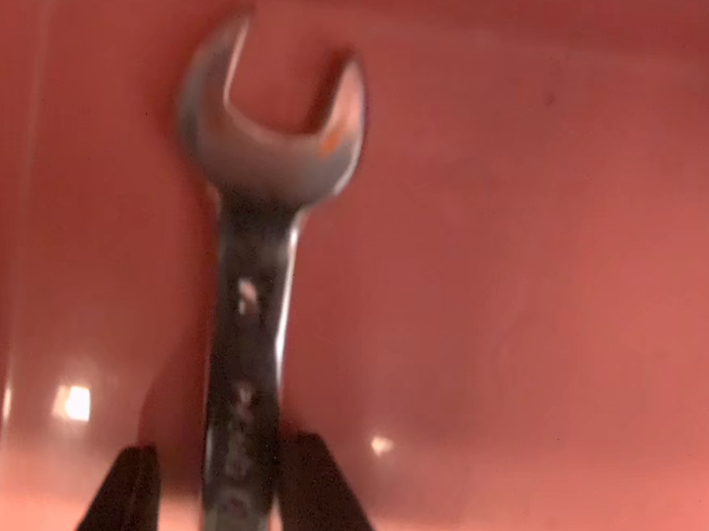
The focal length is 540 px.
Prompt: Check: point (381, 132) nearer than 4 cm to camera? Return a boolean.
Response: False

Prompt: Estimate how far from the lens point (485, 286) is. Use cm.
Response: About 10.5 cm

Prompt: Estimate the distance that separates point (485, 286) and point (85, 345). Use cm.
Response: About 7.0 cm

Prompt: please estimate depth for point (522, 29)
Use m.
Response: About 0.093 m

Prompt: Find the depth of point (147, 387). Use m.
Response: About 0.093 m

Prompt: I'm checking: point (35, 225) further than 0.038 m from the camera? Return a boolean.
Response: True

